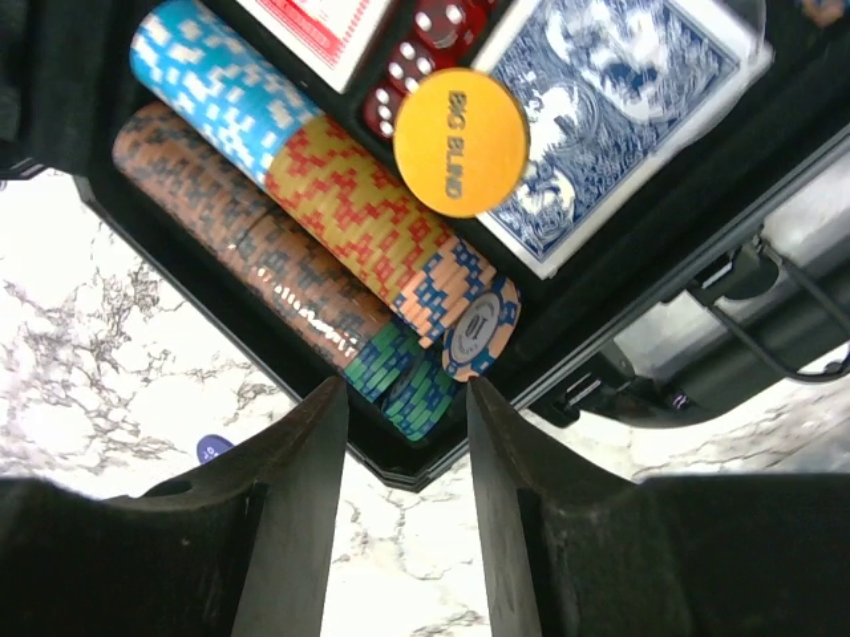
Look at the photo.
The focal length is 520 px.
tool tip to the blue deck at (624,93) (cm): 11
estimated depth of the yellow disc at (461,141) (cm): 17
side shift to align with the yellow disc at (461,141) (cm): 2 to the right
